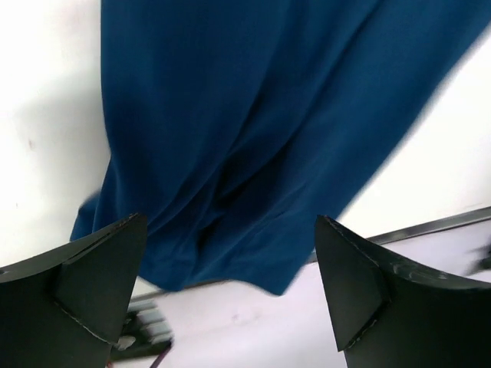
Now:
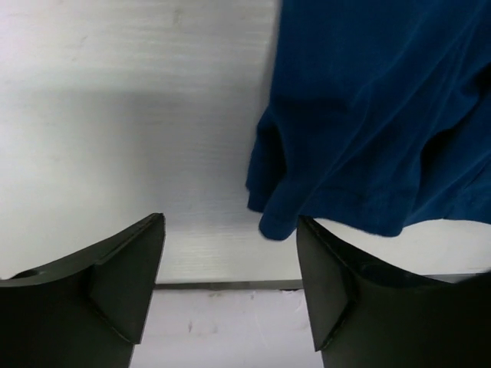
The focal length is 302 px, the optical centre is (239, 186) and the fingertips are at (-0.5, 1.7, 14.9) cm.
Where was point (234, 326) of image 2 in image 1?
[273, 309]
